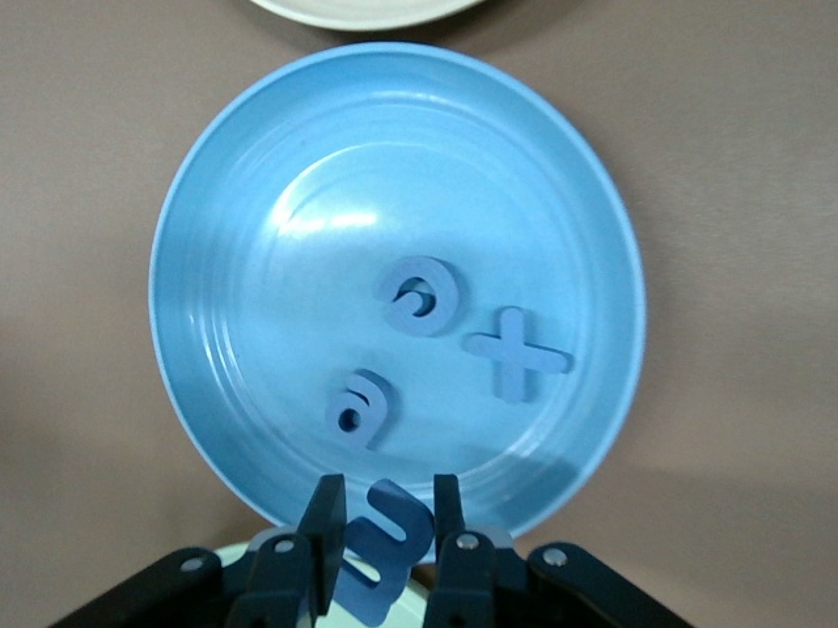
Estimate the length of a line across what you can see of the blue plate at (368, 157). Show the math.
True size ≈ 19.4 cm
Edges: (151, 273), (643, 298)
Size in the image = √((643 − 151)² + (298 − 273)²) = 493 px
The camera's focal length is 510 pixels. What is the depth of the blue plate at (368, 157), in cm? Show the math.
Distance from the camera = focal length × true size / size in the image = 510 × 19.4 / 493 = 20.1 cm
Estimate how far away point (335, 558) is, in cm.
14.1
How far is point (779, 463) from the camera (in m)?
0.19
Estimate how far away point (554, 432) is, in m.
0.19
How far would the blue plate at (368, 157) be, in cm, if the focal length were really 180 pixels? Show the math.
Distance from the camera = focal length × true size / size in the image = 180 × 19.4 / 493 = 7.1 cm
